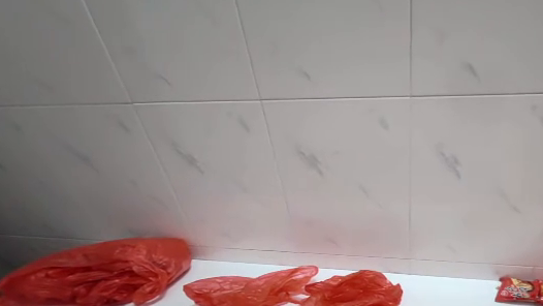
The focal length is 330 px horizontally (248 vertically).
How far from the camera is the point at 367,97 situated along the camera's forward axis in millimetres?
556

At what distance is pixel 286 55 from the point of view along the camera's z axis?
1.988ft

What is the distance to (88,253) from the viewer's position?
80.8 cm

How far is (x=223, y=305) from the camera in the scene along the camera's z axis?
0.55 metres

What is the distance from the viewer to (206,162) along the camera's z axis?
2.476ft

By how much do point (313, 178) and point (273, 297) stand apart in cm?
30.3

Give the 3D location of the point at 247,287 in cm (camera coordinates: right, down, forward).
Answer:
(-5.8, 31.8, 59.0)

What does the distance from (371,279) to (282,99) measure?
428 mm

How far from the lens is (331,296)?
48.5 centimetres

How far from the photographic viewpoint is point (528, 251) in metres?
0.47

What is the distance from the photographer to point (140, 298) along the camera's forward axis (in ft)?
2.24

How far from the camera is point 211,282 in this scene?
611 millimetres

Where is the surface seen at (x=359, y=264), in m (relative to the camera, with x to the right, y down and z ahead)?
(0.170, 0.305, 0.650)

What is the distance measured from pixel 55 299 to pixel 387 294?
2.162 feet

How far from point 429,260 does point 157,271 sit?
0.56m

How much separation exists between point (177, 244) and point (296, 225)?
0.30 m

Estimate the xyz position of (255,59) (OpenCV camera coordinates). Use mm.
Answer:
(-14, -181, 632)
